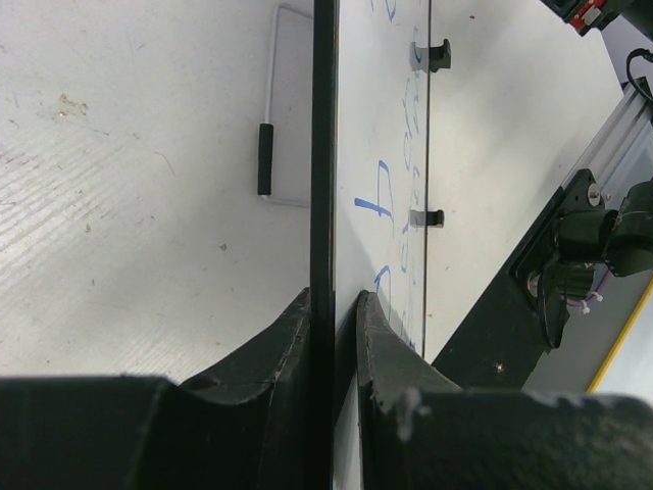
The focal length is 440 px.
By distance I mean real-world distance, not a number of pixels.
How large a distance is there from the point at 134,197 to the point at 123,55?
9.1 centimetres

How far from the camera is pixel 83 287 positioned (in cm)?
28.1

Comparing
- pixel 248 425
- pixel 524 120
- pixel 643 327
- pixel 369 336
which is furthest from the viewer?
pixel 643 327

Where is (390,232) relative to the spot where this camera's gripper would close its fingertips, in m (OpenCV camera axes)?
(0.024, -0.024, 0.043)

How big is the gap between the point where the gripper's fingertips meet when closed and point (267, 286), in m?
0.198

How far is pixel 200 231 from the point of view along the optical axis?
0.316 m

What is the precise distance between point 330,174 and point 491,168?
0.401 meters

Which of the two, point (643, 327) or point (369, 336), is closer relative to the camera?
point (369, 336)

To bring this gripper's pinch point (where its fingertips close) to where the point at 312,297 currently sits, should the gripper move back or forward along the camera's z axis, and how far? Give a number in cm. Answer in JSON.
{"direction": "back", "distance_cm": 3.7}

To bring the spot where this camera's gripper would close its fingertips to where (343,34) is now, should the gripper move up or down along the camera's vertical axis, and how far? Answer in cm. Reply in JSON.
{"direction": "up", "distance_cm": 7.4}

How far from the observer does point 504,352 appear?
47.4 centimetres

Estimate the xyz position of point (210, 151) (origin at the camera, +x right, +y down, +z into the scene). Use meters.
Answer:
(-0.082, -0.066, 0.319)

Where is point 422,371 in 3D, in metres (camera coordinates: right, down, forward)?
(0.019, 0.024, 0.083)

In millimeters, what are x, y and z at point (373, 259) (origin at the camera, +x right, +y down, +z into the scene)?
(17, 5, 158)

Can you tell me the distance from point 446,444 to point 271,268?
315 millimetres

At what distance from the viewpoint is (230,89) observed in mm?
325

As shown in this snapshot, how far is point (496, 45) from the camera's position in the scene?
18.36 inches

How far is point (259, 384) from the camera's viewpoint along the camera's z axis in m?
0.075

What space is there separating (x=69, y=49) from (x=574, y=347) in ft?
1.986

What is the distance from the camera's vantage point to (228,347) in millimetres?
326

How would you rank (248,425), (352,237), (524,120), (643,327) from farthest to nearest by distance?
(643,327)
(524,120)
(352,237)
(248,425)

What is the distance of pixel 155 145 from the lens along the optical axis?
0.986 ft

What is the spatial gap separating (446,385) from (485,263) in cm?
41.3

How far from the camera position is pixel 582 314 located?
1.832ft

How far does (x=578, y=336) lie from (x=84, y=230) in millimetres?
565

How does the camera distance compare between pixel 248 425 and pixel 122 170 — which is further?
pixel 122 170

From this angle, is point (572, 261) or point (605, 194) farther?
point (605, 194)
